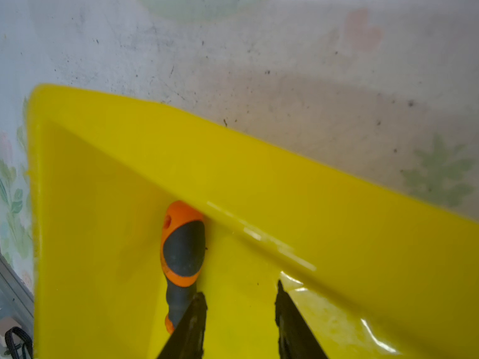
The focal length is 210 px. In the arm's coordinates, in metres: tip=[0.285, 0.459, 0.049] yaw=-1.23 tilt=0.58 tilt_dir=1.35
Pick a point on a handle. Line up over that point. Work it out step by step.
Handle: pixel (182, 239)
Where the gripper would land: (263, 270)
Error right in the image ≈ -0.037 m
Error up in the image ≈ 0.018 m
Image right, in the arm's axes = (cos(yaw), sin(yaw)) = (cos(-1.23), sin(-1.23)) = (0.334, -0.942)
Image up, in the arm's axes = (-sin(yaw), cos(yaw)) = (0.942, 0.334)
Move = error right × image right + error up × image up = -0.037 × (0.334, -0.942) + 0.018 × (0.942, 0.334) = (0.005, 0.041) m
New position = tip + move = (0.285, 0.459) + (0.005, 0.041) = (0.290, 0.500) m
Length of the move = √(0.005² + 0.041²) = 0.041 m
Lined up to begin with (within 0.02 m)? 0.041 ≥ 0.02, so no
